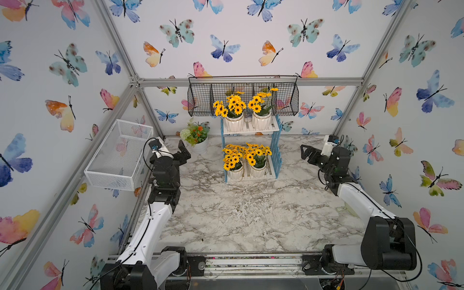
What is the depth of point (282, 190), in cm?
97.9
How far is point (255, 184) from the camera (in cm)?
100.3
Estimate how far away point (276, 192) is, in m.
0.97
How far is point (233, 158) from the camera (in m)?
0.87
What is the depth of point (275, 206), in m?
0.93
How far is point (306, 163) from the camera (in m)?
1.09
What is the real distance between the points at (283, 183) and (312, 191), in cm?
15.9
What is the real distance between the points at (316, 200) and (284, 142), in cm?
42.6
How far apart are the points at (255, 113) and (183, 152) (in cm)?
36.5
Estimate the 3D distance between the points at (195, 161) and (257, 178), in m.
0.39
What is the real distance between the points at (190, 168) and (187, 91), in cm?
43.2
